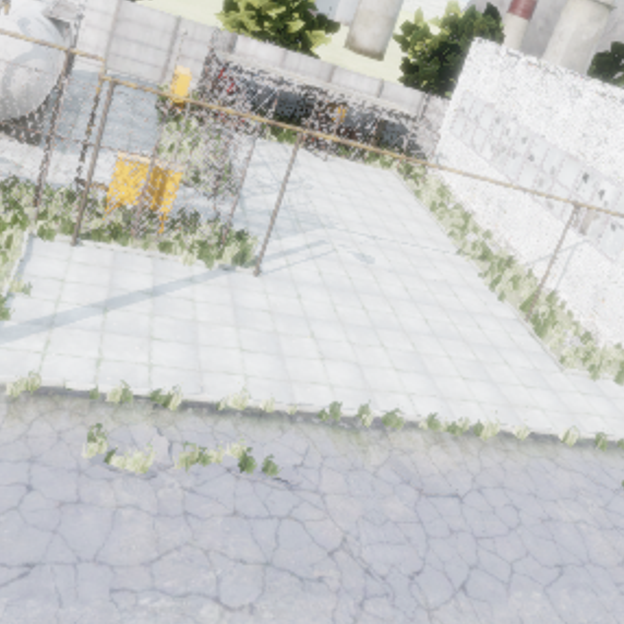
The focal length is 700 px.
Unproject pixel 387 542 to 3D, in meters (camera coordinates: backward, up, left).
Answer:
(-13.06, -3.90, -1.42)

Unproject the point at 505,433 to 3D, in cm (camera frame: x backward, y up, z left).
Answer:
(-1715, -284, -474)

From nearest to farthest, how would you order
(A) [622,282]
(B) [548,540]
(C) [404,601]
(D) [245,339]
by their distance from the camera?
(C) [404,601], (B) [548,540], (D) [245,339], (A) [622,282]

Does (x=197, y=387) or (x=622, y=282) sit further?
(x=622, y=282)

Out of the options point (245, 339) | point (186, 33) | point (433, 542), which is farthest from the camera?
point (186, 33)

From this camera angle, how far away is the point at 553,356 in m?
21.5

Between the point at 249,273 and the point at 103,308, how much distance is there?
15.7ft

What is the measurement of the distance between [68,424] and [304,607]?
5.19 m

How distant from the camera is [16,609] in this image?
10.4 meters

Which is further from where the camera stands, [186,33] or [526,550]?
[186,33]

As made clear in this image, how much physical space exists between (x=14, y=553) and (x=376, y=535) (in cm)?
564

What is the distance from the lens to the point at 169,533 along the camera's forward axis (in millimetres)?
12015

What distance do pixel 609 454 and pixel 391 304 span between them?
7.48 meters

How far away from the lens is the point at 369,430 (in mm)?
15718

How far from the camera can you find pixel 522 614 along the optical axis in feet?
40.9

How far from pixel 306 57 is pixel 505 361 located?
945 inches

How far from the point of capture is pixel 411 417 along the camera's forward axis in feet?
53.9

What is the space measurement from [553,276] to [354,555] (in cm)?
1704

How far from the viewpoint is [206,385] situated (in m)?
15.4

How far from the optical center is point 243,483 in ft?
43.8

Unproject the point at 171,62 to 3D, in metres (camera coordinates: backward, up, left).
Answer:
(-36.58, 13.31, 7.35)

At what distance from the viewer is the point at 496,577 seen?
42.8ft

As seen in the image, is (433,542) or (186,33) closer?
(433,542)
